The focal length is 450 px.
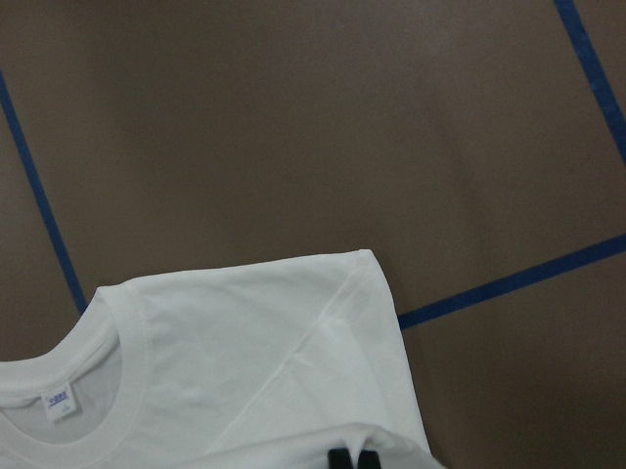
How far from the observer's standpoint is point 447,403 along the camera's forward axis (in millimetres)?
299

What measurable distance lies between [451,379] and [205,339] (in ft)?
0.571

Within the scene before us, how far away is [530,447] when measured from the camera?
0.944 feet

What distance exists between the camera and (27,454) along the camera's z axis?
36.7 centimetres

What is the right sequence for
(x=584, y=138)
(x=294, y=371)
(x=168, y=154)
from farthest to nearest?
(x=168, y=154) > (x=294, y=371) > (x=584, y=138)

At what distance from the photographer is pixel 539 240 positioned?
0.284 metres

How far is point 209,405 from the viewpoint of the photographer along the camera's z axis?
331mm

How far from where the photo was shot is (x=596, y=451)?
0.917ft

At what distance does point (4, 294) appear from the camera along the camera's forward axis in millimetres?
370

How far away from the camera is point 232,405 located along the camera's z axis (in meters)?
0.327

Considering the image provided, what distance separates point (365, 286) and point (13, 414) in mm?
312

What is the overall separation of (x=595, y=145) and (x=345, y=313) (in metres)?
0.188

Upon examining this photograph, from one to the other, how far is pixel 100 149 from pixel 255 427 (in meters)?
0.239

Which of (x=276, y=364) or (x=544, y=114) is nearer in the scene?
(x=544, y=114)

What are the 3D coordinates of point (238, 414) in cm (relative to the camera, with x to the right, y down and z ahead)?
(-5.5, 13.1, 32.6)

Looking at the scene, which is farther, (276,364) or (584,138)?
(276,364)

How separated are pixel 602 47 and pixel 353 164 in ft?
0.544

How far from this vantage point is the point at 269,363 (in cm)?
32.0

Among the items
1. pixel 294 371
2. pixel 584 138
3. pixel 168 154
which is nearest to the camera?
pixel 584 138

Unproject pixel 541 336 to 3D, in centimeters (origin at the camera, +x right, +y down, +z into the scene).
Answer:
(14.3, 6.5, 28.5)

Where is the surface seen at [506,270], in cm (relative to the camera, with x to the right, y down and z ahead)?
(12.2, 2.4, 28.9)

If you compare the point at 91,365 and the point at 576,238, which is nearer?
the point at 576,238
